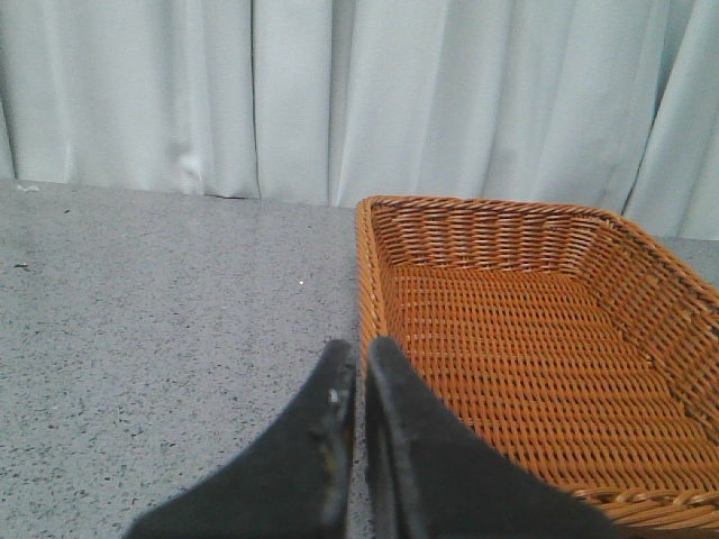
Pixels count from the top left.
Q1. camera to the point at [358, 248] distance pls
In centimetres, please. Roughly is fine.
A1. Approximately 39 centimeters.

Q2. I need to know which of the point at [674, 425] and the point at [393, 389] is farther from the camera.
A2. The point at [674, 425], by depth.

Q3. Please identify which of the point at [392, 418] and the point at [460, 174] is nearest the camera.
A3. The point at [392, 418] is closer.

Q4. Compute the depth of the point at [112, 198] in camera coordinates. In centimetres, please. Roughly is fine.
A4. Estimated at 61 centimeters.

